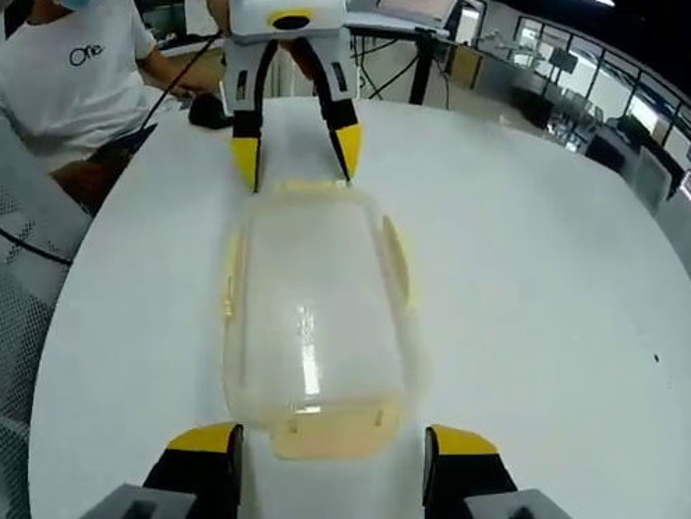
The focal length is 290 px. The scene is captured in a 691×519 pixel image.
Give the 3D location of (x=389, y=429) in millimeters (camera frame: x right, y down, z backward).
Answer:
(24, 88, -134)

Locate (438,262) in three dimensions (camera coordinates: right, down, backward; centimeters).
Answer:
(7.0, 0.2, -21.5)

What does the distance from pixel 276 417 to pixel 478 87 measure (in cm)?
488.3

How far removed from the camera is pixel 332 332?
168 millimetres

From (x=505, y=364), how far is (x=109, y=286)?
0.940 ft

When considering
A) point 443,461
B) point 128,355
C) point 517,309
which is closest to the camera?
point 443,461

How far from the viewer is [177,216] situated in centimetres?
21.9

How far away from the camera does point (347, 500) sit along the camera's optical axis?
107mm

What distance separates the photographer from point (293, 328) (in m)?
0.167

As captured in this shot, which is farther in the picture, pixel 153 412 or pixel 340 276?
pixel 340 276

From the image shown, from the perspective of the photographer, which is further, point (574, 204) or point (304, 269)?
point (574, 204)

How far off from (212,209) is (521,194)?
13.38 inches

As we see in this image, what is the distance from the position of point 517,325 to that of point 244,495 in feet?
0.672

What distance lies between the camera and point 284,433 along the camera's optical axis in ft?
0.414

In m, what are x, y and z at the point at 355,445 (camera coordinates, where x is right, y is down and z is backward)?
(0.007, 0.093, -0.126)

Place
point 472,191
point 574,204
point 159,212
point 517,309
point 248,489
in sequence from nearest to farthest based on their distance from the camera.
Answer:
point 248,489 → point 517,309 → point 159,212 → point 472,191 → point 574,204

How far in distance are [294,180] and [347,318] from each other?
14.8 centimetres

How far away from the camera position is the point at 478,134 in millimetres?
416

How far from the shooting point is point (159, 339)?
14.9cm

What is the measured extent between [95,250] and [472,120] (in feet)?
1.910

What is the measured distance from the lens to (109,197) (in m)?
0.233

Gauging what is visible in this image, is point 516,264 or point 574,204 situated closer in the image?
point 516,264

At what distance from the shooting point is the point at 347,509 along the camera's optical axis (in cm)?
10.4
